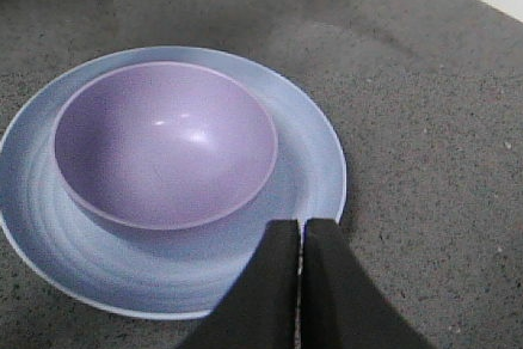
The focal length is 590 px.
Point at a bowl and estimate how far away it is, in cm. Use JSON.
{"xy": [165, 145], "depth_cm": 41.8}
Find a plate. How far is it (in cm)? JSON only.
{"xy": [152, 274], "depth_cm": 34.4}
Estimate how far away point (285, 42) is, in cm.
53.0
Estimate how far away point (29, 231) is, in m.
0.336
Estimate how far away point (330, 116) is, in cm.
47.2
